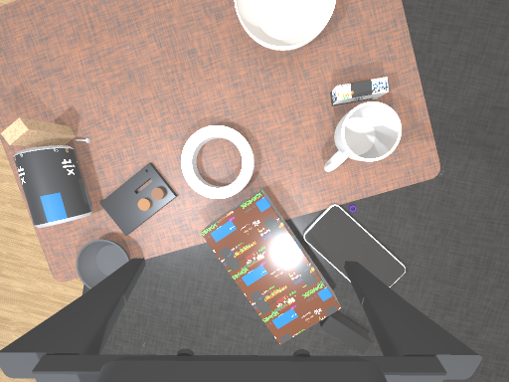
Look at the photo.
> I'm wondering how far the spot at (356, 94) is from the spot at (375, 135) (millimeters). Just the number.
76
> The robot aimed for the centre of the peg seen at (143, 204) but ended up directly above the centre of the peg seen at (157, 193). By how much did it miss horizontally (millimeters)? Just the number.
30
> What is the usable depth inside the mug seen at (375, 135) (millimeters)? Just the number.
62
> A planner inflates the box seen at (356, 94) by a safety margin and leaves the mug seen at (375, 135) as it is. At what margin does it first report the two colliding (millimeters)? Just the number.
13
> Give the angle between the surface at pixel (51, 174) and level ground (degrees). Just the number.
39
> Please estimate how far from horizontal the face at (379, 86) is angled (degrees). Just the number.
0
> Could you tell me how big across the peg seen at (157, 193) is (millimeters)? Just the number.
19
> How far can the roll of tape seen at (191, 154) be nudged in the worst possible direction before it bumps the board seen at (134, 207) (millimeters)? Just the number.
33
